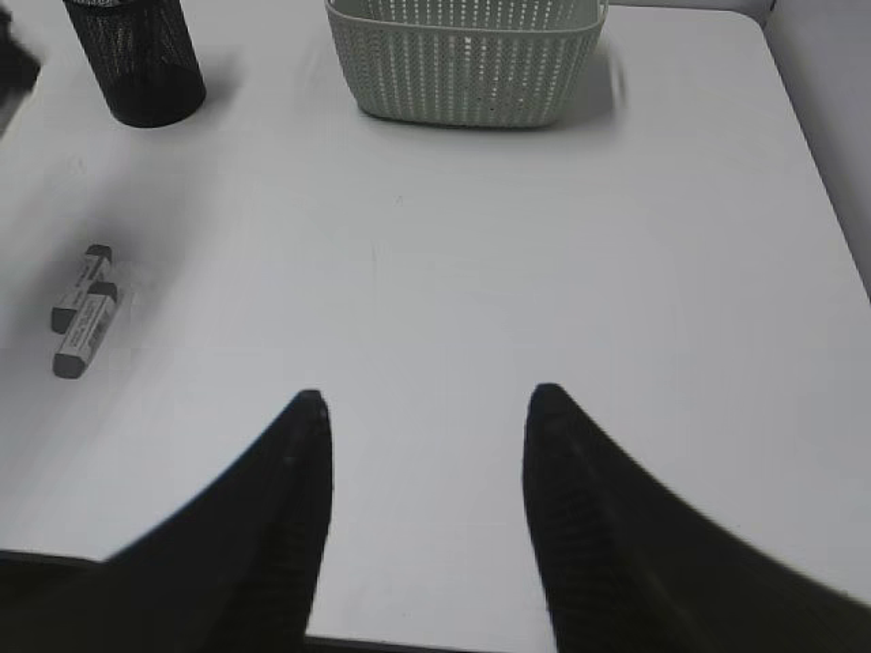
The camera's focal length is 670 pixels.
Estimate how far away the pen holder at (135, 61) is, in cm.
48.4
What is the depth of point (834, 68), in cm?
54.0
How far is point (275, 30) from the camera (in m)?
0.619
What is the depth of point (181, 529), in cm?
7.6
